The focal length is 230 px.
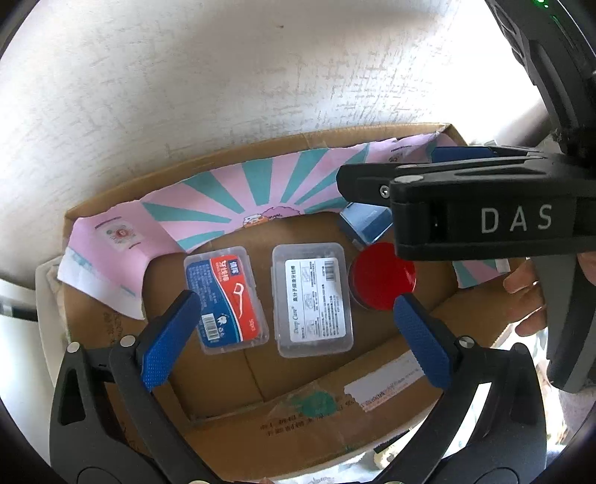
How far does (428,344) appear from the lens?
0.227 ft

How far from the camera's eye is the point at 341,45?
0.095 m

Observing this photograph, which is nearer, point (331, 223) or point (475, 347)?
point (475, 347)

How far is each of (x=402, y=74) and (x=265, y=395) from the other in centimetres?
27.1

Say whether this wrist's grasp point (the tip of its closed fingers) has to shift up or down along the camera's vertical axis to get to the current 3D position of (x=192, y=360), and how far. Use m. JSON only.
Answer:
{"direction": "down", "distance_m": 0.067}

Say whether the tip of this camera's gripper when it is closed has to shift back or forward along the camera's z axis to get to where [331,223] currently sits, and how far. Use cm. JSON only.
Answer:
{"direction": "forward", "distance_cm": 6.8}

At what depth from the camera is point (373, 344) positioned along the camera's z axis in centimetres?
17.8

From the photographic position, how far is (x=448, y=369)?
0.176 feet

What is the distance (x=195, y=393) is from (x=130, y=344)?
130 millimetres

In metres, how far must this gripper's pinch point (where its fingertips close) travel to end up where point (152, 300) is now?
0.130

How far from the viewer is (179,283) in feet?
0.565

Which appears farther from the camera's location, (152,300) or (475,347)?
(152,300)

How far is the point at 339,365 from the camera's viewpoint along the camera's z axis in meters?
0.169

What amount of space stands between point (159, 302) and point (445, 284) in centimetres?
27.4

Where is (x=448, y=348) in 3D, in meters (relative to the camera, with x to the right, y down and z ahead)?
(0.052, 0.038, 0.060)

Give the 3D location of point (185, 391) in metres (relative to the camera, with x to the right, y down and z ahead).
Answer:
(-0.096, 0.131, 0.147)

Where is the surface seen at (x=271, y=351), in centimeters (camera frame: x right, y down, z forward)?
(-2.1, 9.0, 16.7)

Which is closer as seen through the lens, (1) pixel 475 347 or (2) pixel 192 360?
(1) pixel 475 347

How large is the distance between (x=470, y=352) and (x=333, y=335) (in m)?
0.112

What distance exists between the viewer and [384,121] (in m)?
0.164

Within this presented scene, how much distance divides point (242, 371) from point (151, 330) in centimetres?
11.6

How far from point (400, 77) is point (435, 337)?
0.554 feet

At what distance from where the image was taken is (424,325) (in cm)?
7.4

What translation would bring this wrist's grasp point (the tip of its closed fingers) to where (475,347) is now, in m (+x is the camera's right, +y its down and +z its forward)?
(0.063, 0.004, -0.075)

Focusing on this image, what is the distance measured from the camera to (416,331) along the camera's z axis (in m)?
0.079
